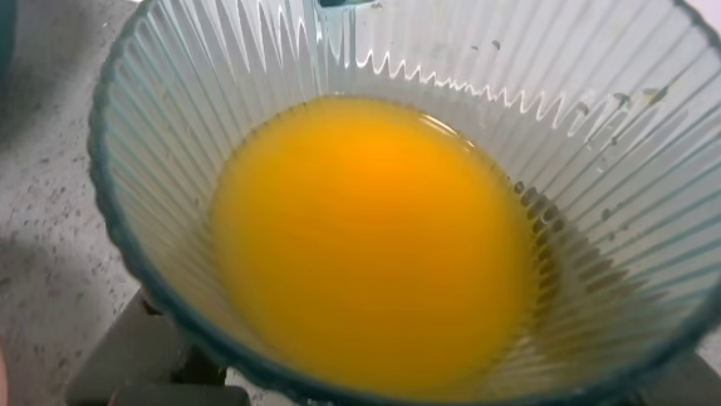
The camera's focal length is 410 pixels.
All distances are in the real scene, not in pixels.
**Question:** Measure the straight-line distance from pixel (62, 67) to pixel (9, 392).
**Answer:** 8.5 inches.

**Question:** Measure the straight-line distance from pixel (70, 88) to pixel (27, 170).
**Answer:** 2.8 inches.

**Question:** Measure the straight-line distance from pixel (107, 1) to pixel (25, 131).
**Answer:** 5.9 inches.

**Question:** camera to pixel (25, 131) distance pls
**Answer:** 9.4 inches.

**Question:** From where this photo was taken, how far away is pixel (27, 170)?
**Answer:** 8.9 inches.

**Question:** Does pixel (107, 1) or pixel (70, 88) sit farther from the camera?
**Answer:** Pixel (107, 1).

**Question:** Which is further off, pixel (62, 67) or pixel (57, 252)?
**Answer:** Pixel (62, 67).

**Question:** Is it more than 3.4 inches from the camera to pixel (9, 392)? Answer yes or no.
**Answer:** Yes.

